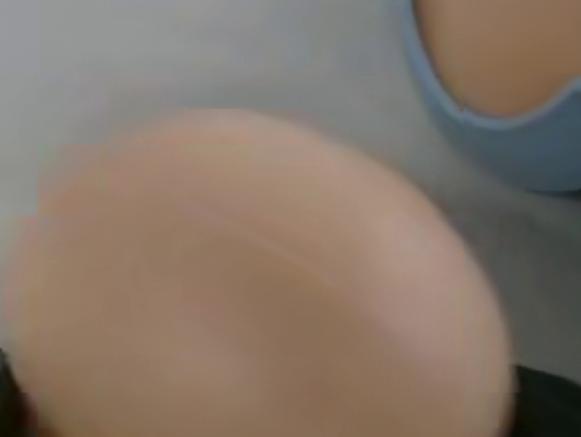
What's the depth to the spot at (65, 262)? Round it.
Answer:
8 cm
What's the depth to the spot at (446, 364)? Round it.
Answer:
8 cm
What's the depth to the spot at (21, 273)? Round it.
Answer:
8 cm
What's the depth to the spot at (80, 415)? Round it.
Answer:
8 cm
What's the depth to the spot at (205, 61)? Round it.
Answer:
14 cm
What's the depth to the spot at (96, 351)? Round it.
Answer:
8 cm
